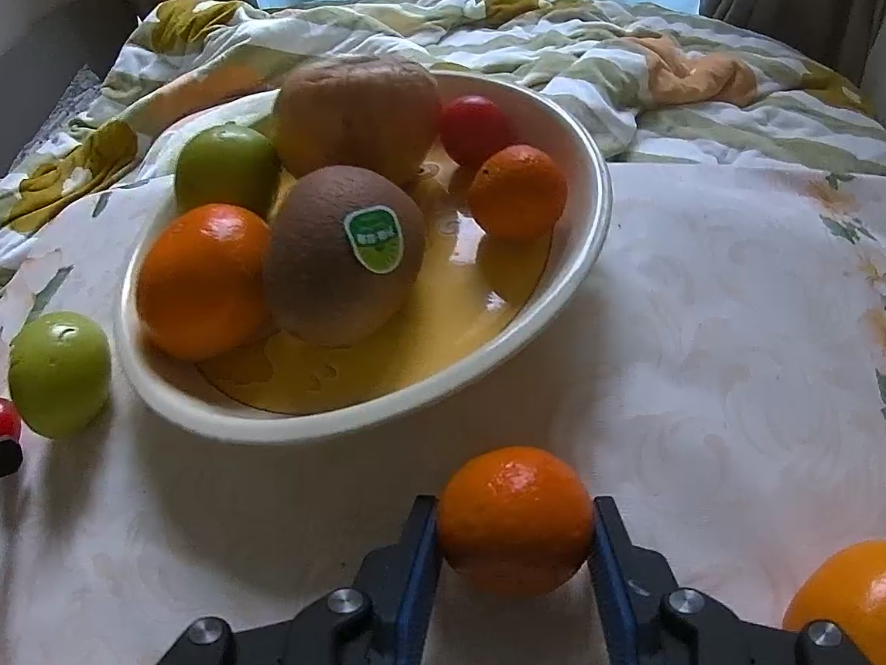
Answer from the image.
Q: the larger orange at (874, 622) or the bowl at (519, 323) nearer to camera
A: The larger orange
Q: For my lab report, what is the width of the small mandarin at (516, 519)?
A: Approximately 1.4 inches
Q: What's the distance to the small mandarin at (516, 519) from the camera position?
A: Approximately 3.9 inches
